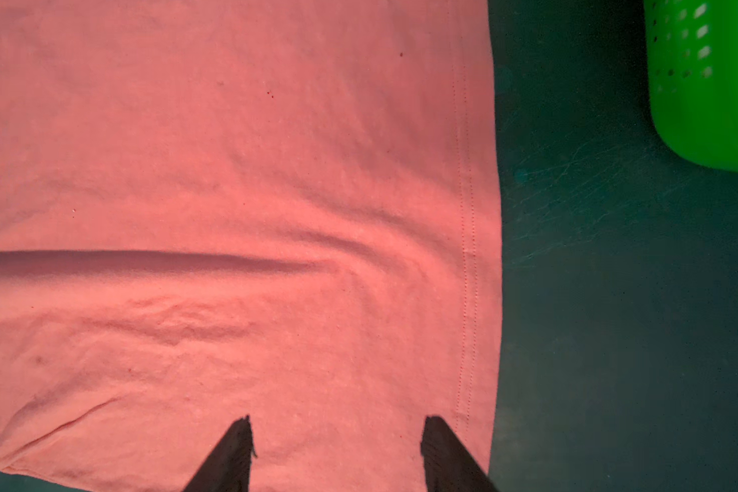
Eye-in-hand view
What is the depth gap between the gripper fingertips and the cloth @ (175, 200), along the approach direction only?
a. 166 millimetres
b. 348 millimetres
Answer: a
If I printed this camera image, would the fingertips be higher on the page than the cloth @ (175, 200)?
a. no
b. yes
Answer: a
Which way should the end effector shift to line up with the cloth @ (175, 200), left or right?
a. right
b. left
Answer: b
